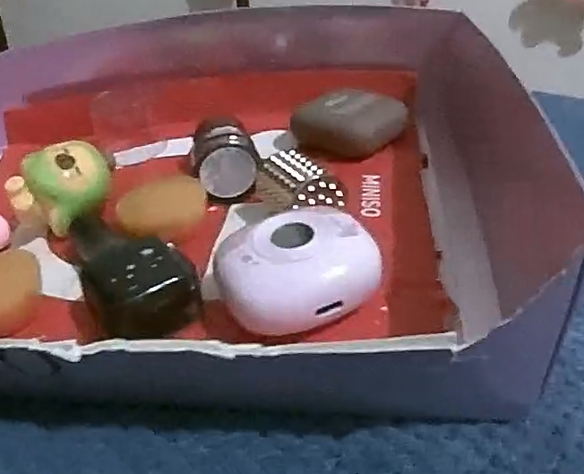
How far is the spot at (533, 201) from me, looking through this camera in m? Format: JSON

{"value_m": 0.147}

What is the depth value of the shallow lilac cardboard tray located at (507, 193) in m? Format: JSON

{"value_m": 0.176}

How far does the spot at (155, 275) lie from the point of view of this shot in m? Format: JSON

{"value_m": 0.171}

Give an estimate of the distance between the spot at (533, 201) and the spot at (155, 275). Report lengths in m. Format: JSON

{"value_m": 0.116}

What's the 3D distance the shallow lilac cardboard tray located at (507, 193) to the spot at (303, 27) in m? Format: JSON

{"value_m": 0.168}

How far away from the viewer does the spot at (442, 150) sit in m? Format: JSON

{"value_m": 0.262}

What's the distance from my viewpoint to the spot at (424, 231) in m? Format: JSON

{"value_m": 0.211}

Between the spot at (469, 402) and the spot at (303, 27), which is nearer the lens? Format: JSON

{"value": "spot at (469, 402)"}

